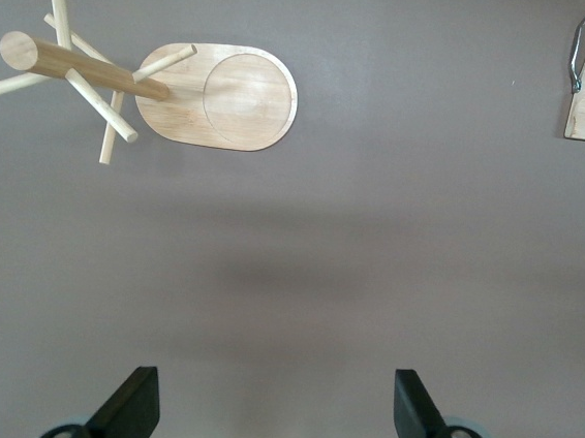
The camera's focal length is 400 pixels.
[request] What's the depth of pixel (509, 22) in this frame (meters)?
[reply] 0.524
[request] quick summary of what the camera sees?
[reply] A wooden peg stand sits on a plain grey surface, with part of a wooden item with a metal piece at the right edge and two black gripper fingers at the bottom.
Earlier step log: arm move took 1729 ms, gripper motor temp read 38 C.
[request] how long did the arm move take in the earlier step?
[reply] 1729 ms
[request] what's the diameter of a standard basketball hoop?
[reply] 18 inches (about 46 cm)
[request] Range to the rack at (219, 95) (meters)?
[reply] 0.546
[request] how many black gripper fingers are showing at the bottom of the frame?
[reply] two
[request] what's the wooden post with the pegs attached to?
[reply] a rounded wooden base
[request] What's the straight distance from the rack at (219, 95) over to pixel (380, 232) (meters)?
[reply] 0.300
